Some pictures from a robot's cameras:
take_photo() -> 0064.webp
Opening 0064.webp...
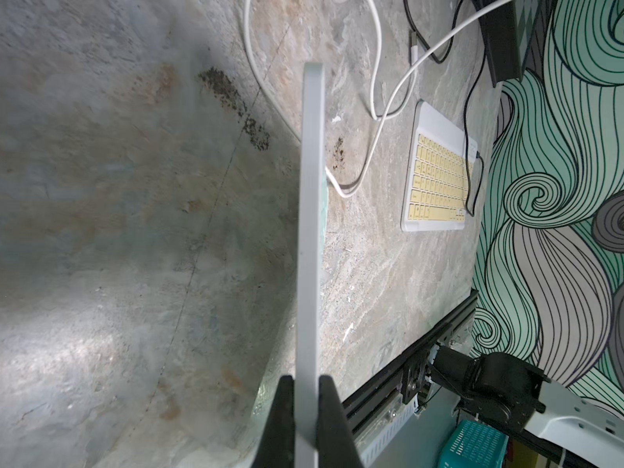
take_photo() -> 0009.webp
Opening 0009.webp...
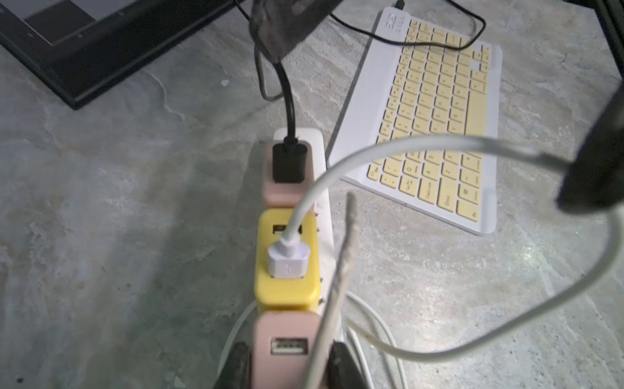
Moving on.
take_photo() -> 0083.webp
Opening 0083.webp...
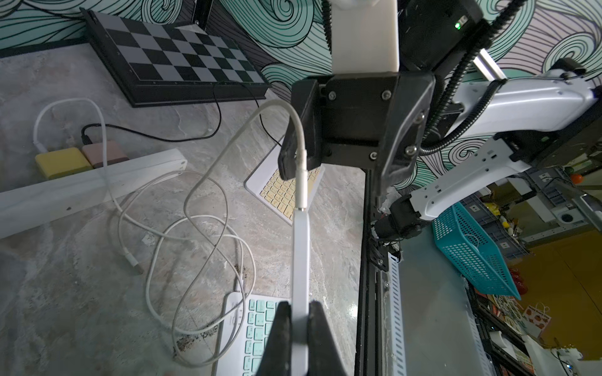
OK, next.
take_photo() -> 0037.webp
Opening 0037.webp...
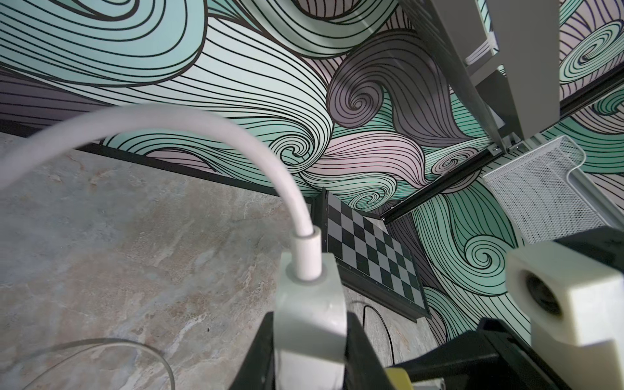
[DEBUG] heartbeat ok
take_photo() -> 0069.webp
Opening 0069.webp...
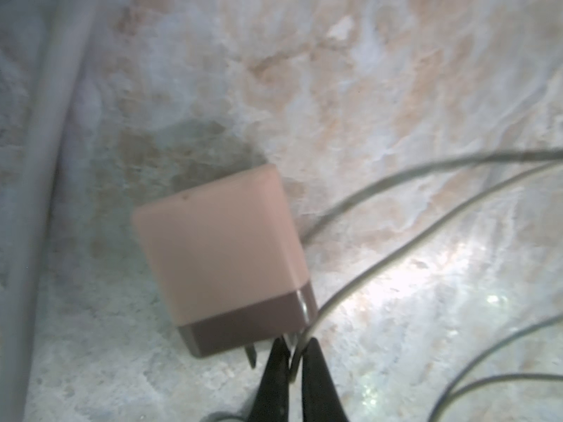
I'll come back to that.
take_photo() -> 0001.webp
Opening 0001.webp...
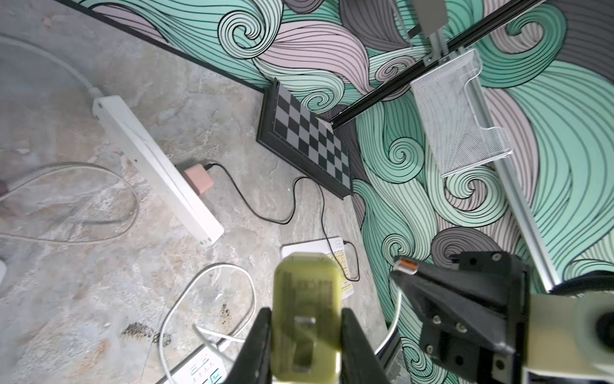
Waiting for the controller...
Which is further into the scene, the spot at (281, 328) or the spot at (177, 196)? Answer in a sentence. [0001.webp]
Of the spot at (281, 328) and the spot at (177, 196), the one farther from the camera is the spot at (177, 196).
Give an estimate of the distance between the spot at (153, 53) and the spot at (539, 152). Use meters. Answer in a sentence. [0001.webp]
As the crow flies, the spot at (153, 53) to the spot at (539, 152) is 0.86 meters.
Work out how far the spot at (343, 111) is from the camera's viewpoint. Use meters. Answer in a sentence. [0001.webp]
The camera sees the spot at (343, 111) at a depth of 0.83 meters.
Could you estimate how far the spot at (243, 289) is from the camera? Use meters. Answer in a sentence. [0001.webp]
Relative to the camera, the spot at (243, 289) sits at a depth of 0.37 meters.
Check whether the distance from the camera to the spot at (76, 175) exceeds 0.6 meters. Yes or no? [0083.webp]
no
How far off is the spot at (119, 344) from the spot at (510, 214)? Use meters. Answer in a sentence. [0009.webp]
The actual distance between the spot at (510, 214) and the spot at (119, 344) is close to 0.32 meters.
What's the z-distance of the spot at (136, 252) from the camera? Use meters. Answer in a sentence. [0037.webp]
Relative to the camera, the spot at (136, 252) sits at a depth of 0.26 meters.
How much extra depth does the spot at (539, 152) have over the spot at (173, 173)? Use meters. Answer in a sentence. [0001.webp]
Relative to the camera, the spot at (539, 152) is deeper than the spot at (173, 173) by 0.22 meters.
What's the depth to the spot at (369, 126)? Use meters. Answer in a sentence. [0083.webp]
The range from the camera to the spot at (369, 126) is 0.18 meters.
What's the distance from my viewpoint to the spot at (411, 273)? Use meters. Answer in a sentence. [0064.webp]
The estimated depth of the spot at (411, 273) from the camera is 0.39 meters.
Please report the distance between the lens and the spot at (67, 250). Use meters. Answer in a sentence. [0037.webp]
From where the picture was taken, the spot at (67, 250) is about 0.22 meters away.
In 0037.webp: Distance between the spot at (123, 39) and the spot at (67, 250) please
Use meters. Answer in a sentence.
Measured point to point, the spot at (123, 39) and the spot at (67, 250) are 0.22 meters apart.
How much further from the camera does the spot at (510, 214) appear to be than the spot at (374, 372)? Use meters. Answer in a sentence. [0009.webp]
Compared with the spot at (374, 372), the spot at (510, 214) is farther from the lens by 0.08 meters.
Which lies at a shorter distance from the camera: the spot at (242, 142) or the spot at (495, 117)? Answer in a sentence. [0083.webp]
Between the spot at (242, 142) and the spot at (495, 117), the one more in the foreground is the spot at (495, 117).
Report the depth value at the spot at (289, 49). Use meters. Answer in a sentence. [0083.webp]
The spot at (289, 49) has a depth from the camera of 0.67 meters.
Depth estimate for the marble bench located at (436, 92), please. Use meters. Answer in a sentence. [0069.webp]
The image puts the marble bench located at (436, 92) at a depth of 0.08 meters.
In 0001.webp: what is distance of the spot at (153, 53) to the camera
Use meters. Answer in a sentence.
The distance between the lens and the spot at (153, 53) is 0.38 meters.
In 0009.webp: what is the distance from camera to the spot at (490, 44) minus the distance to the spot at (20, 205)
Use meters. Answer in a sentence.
The depth gap between the spot at (20, 205) and the farther spot at (490, 44) is 0.18 meters.
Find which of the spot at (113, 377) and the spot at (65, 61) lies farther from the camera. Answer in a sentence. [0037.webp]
Between the spot at (113, 377) and the spot at (65, 61), the one lying at greater depth is the spot at (65, 61).
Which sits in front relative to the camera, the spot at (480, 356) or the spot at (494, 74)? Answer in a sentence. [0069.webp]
Between the spot at (480, 356) and the spot at (494, 74), the one closer to the camera is the spot at (494, 74).
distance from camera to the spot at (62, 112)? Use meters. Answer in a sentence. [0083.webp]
Looking through the camera, the spot at (62, 112) is about 0.31 meters away.
